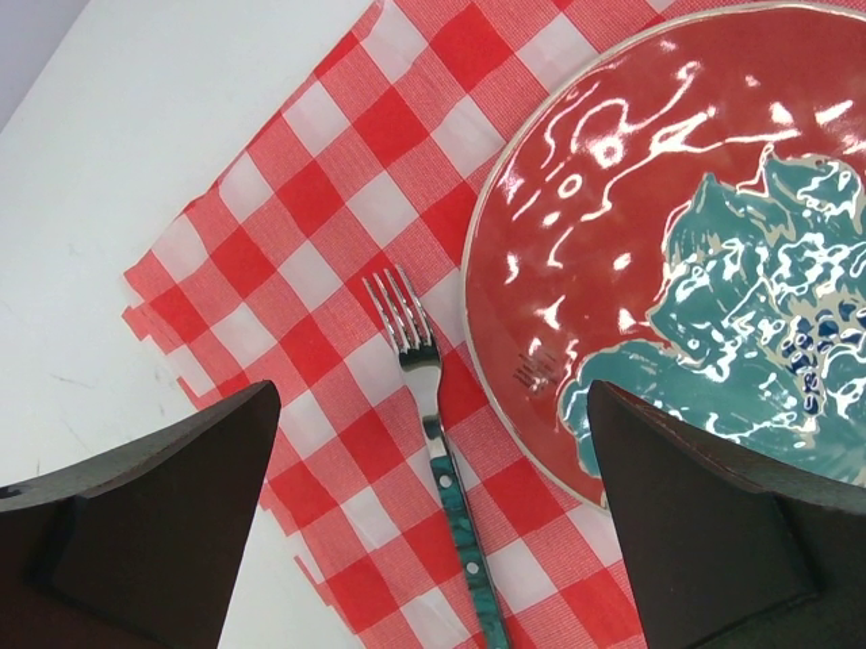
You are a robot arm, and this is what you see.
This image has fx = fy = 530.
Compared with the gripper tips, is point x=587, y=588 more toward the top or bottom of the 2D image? Bottom
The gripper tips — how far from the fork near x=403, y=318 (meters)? 0.133 m
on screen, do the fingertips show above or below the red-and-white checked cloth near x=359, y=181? Below
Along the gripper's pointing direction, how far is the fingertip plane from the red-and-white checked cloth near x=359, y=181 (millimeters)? 160 mm
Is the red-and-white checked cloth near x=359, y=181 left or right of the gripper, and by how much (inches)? Left by 1.6 in
